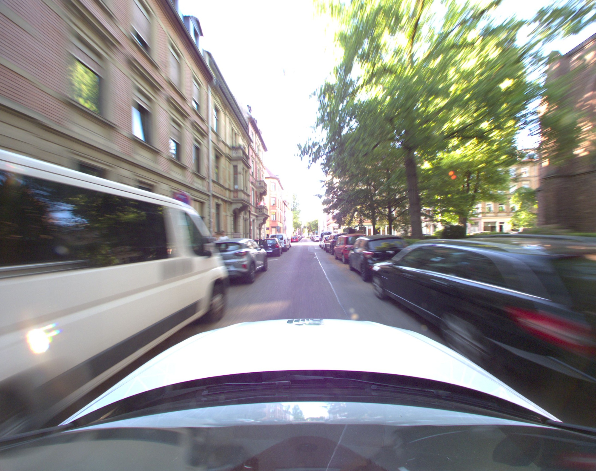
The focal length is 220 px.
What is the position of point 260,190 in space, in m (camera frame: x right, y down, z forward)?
(-5.40, -5.65, 29.03)

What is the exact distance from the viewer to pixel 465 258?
2833 millimetres

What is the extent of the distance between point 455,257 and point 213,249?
3.78 meters

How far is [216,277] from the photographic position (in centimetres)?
414

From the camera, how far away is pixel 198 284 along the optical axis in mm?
3464

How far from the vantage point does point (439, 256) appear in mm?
3304

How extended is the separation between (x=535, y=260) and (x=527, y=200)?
4178 centimetres

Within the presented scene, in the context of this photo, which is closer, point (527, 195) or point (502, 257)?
point (502, 257)

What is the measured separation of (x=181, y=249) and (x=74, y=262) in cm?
138

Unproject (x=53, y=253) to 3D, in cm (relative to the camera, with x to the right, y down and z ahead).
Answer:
(-176, 13, 158)

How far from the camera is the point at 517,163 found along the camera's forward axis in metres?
10.9

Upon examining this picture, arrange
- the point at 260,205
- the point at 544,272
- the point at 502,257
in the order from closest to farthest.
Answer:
the point at 544,272 → the point at 502,257 → the point at 260,205

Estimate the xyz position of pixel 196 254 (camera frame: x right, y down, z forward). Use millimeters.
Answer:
(-1639, 316, 3454)

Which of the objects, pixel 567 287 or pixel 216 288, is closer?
pixel 567 287

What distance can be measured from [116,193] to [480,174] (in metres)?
39.9

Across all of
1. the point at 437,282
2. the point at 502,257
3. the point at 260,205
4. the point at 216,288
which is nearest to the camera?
the point at 502,257

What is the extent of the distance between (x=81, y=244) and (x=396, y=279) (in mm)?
4562

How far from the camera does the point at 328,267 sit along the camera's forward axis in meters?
10.7

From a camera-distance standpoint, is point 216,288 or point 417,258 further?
point 216,288

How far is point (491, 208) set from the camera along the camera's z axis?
148ft

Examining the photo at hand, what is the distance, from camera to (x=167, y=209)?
2.92m

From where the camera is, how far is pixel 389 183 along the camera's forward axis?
16185 mm

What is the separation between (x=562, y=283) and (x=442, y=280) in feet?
3.85
